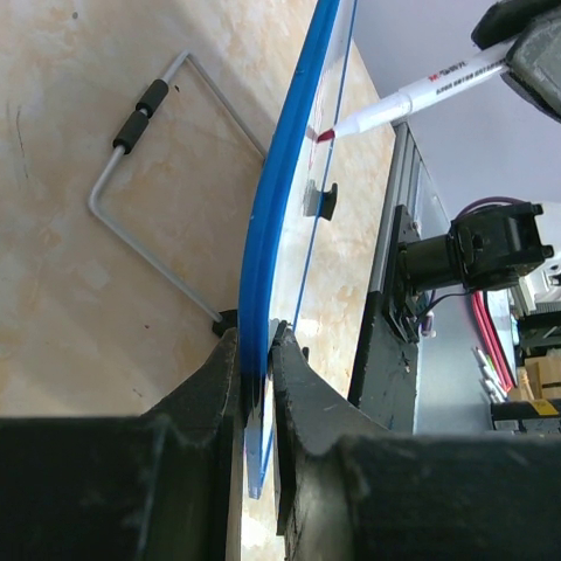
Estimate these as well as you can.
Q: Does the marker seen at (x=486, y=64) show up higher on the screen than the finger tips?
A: Yes
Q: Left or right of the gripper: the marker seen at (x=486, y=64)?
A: Right
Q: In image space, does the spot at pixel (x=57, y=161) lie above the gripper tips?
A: Yes
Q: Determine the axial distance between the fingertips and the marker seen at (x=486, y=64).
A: 3.5in
